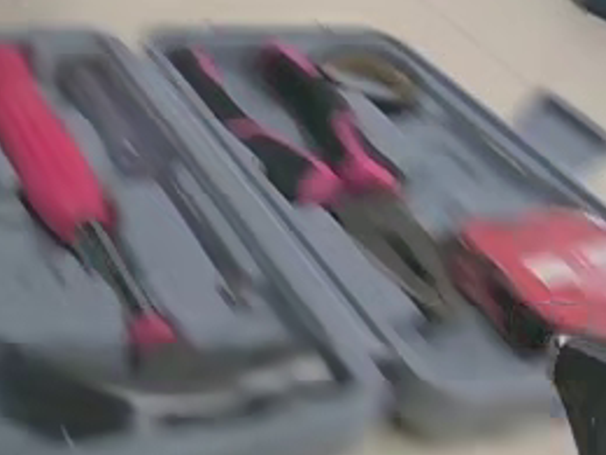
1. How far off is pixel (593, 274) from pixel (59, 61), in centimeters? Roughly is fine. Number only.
19
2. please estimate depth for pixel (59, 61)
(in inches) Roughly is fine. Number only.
13
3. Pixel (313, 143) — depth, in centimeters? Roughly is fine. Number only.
32
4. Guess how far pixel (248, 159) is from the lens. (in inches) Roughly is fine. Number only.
11
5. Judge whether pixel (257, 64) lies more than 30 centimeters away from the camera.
yes
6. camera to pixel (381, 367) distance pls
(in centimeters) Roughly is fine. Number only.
23
